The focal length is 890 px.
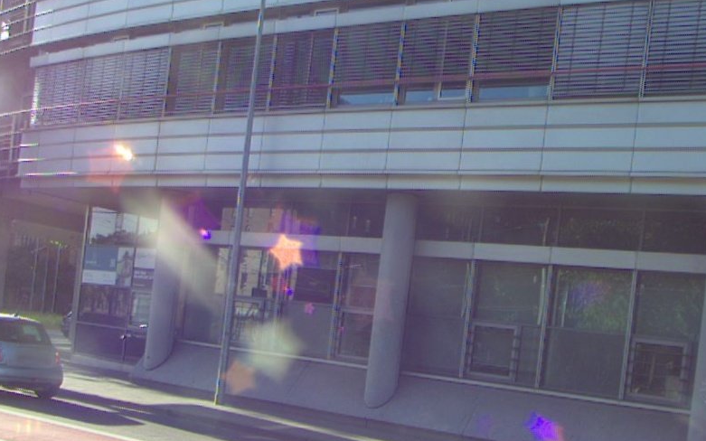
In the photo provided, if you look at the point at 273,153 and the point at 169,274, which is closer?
the point at 273,153

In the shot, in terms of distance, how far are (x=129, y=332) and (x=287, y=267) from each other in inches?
243

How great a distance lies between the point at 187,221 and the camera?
20.6 m

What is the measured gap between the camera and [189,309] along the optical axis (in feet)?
67.9

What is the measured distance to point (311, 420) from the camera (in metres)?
16.6

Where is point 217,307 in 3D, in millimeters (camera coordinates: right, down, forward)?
(-3076, 1910, 20216)

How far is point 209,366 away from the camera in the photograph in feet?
63.3

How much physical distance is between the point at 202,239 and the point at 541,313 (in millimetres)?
8154

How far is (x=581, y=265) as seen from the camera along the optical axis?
15.5 m

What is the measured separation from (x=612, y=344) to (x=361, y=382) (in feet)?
16.0

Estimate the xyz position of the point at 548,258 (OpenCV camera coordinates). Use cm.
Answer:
(346, 66, 1581)

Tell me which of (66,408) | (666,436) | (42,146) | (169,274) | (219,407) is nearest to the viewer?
(666,436)

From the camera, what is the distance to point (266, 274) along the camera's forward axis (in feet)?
65.0

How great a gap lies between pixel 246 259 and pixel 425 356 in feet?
16.9

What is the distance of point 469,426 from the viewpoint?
15349mm

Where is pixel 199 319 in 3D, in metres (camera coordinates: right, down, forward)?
(-3.61, 2.25, 20.95)

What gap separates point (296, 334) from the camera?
18761 millimetres

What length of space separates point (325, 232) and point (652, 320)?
272 inches

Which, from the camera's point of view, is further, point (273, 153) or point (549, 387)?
point (273, 153)

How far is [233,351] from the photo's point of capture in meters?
19.4

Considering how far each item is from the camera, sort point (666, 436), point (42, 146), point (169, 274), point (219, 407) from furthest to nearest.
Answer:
point (42, 146) > point (169, 274) > point (219, 407) > point (666, 436)

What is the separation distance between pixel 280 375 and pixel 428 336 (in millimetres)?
3272

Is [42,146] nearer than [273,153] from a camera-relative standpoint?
No
